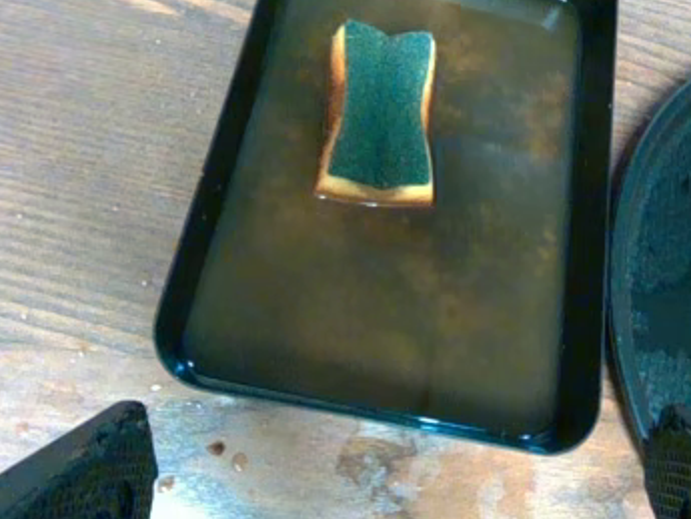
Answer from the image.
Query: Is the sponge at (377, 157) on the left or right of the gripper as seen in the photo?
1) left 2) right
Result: 1)
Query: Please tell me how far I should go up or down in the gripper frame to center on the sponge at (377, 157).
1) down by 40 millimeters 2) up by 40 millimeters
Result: 1)
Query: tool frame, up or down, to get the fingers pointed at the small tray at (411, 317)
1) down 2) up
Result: 1)
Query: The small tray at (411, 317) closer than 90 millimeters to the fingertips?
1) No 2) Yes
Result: 1)
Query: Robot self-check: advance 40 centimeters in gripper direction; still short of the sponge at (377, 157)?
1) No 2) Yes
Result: 1)
